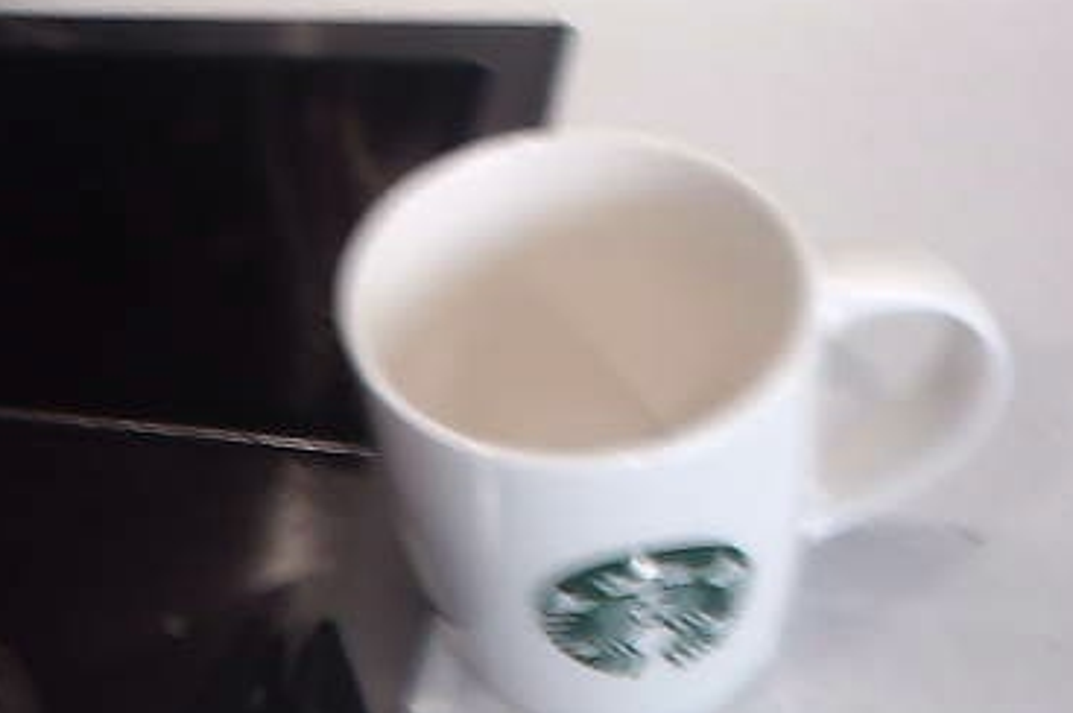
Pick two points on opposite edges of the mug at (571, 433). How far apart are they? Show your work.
Real size ≈ 9.9 cm
Opposite edges: (424, 586), (783, 213)
Apparent size = √((783 − 424)² + (586 − 213)²) = 518 px
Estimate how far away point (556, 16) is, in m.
0.469
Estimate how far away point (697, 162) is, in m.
0.258
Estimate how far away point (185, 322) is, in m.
0.545
